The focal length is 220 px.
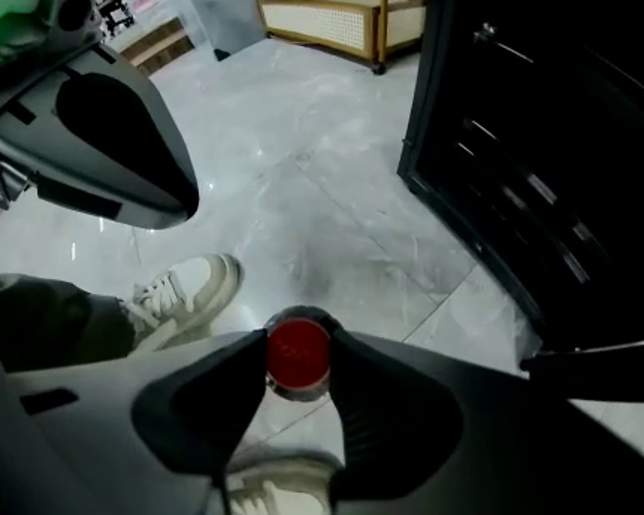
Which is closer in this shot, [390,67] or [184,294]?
[184,294]

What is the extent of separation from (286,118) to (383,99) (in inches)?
10.53

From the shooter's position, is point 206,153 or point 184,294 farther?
point 206,153

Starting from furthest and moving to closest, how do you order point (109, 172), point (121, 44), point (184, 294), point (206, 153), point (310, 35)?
point (121, 44) → point (310, 35) → point (206, 153) → point (184, 294) → point (109, 172)

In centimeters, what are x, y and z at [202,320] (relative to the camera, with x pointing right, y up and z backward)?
(-19.9, -11.2, -35.3)

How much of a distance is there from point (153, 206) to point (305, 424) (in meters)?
0.353

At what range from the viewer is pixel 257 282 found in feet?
1.253

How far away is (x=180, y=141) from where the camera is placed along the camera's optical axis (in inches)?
4.09

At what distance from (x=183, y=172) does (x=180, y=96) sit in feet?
3.169

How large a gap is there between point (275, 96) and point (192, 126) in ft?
0.949

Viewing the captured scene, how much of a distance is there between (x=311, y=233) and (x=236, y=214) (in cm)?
16.4

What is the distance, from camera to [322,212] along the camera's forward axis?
41.2cm

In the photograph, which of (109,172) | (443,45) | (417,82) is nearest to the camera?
(109,172)

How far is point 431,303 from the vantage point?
1.122 feet

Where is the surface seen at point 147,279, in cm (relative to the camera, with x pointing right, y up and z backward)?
(-37.0, -6.0, -40.7)

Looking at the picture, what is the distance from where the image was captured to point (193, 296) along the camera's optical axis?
1.071ft

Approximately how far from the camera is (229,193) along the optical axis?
0.454 meters

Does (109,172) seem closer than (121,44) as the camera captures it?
Yes

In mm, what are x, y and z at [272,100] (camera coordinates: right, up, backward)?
(-140, 462, -559)

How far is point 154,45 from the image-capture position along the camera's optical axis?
2.924ft

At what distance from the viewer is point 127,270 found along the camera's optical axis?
41.9cm

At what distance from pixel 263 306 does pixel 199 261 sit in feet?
0.432

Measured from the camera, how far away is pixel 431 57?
17.6 centimetres
